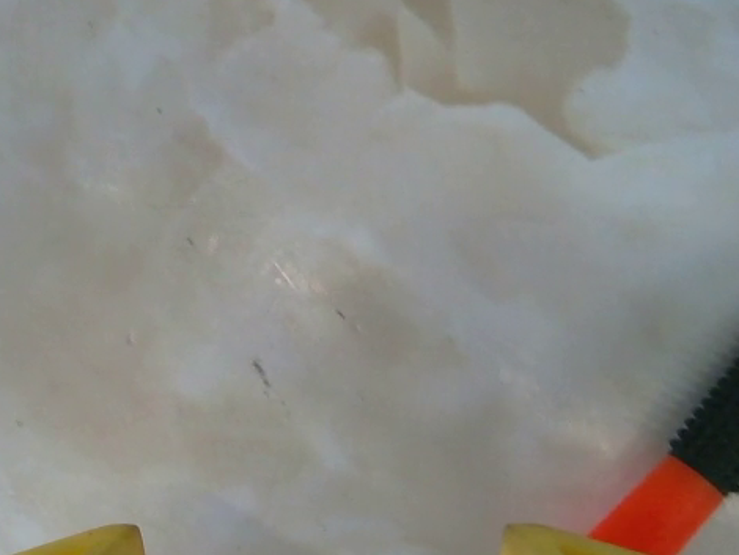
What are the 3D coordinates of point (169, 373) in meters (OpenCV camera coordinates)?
(-0.036, 0.017, 0.109)

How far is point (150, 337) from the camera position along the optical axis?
0.110 metres

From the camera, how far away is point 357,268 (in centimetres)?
10.8

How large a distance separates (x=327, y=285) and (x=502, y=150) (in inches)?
1.46

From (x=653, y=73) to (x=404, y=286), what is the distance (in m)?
0.053

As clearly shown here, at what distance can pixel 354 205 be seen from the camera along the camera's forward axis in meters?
0.109

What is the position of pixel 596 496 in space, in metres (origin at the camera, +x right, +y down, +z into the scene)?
(0.037, 0.036, 0.102)

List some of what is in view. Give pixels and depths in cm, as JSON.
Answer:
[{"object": "bare table", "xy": [288, 253], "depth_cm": 10.9}]

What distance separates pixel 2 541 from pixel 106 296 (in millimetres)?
51

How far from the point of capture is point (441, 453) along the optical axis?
0.104m

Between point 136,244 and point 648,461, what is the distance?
0.096 meters

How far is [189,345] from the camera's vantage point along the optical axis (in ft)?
0.357

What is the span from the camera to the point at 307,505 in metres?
0.105

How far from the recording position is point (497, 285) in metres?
0.106

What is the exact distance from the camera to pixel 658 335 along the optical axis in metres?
0.104
